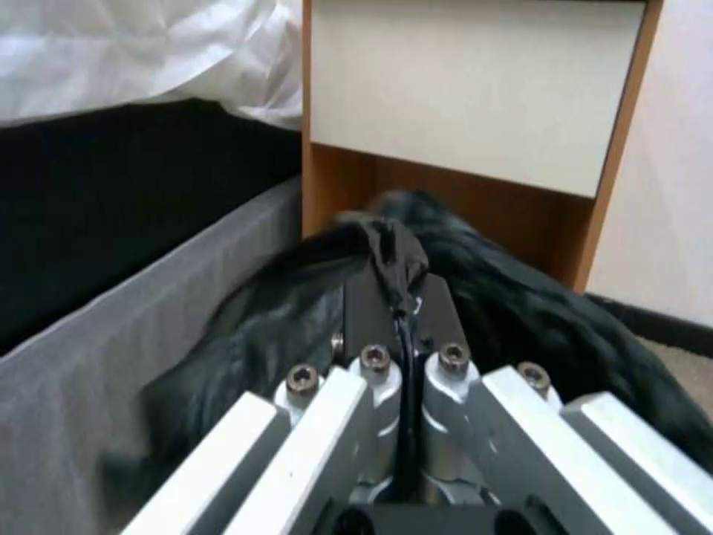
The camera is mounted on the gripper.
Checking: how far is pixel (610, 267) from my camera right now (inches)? 28.3 inches
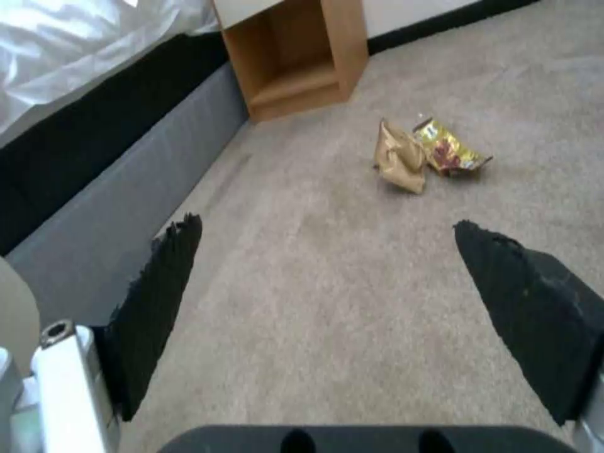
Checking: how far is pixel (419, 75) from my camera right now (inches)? 36.8 inches
